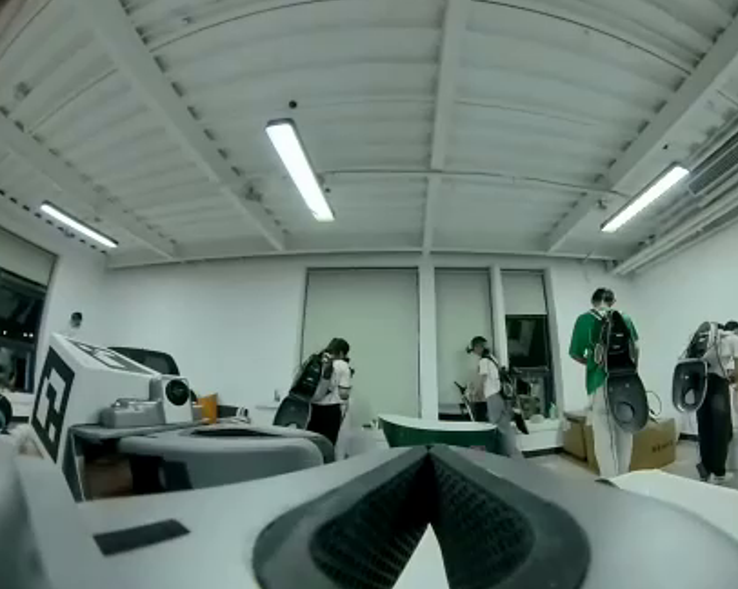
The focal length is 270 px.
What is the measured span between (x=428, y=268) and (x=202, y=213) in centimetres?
312.2

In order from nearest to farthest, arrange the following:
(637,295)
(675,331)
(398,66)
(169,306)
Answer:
1. (398,66)
2. (675,331)
3. (637,295)
4. (169,306)

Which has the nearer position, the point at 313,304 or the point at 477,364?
the point at 477,364

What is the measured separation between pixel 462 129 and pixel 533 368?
3143 millimetres

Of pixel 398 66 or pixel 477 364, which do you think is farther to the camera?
pixel 477 364

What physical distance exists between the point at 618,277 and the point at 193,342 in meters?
6.776

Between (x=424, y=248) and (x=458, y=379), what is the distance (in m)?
1.836

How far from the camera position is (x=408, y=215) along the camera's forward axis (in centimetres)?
330.3

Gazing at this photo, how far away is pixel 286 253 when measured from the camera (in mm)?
3940

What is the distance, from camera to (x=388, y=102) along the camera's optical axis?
1826mm

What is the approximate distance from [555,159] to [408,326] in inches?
104.56

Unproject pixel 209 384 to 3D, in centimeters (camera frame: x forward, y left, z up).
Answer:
(375.3, 236.3, -126.6)

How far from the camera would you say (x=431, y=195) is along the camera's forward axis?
2.593m

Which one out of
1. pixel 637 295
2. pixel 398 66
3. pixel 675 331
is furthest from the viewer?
pixel 637 295

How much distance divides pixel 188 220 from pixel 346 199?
2299mm

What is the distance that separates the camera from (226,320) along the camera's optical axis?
4004 mm

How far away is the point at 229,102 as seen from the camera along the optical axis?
184.3 centimetres

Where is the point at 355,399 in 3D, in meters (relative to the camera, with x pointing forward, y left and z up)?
(3.526, 0.209, -1.383)

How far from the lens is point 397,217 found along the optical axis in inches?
132.76

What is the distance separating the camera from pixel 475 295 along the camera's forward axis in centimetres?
369.2

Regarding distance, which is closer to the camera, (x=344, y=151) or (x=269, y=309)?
(x=344, y=151)

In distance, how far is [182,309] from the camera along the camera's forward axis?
13.687ft

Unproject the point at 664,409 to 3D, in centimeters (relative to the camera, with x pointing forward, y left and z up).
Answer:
(231.7, -414.5, -164.5)
